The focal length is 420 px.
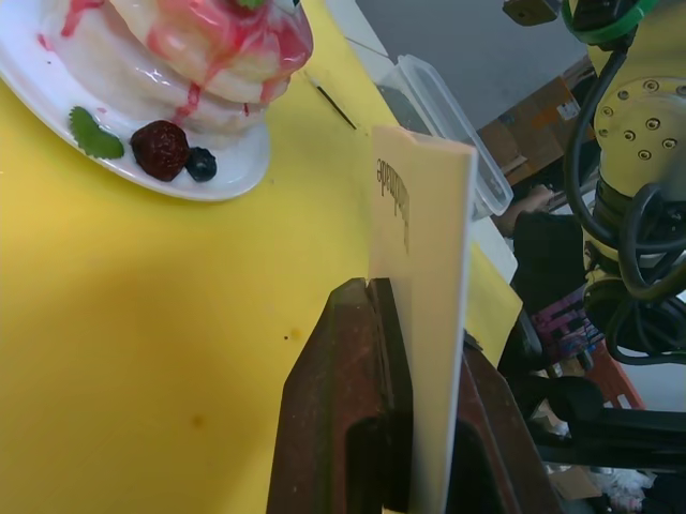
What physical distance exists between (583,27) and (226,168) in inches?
5.69

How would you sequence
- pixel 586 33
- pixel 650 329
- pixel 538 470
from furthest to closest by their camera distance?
pixel 650 329, pixel 586 33, pixel 538 470

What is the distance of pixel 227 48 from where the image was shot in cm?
11.9

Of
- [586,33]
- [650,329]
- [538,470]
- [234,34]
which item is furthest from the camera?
[650,329]

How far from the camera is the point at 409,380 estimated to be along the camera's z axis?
0.197 ft

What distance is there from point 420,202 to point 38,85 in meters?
0.117

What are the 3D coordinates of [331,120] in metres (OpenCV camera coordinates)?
(-0.006, -0.091, 0.284)

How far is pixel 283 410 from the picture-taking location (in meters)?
0.063

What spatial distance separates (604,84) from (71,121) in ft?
0.657

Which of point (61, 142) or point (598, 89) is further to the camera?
point (598, 89)

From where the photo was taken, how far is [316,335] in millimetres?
73

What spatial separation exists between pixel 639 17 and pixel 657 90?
39 millimetres

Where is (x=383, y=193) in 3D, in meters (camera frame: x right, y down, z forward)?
(0.010, -0.015, 0.102)

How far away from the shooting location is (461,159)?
51 mm

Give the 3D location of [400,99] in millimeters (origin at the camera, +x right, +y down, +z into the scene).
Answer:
(68, -181, 486)

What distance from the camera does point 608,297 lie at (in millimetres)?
266

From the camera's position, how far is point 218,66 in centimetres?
12.6

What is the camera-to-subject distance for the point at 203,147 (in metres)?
0.152

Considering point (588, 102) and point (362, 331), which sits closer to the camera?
point (362, 331)

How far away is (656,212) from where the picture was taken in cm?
20.4

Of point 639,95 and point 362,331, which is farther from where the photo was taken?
point 639,95

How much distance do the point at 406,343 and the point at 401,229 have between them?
1.7 cm
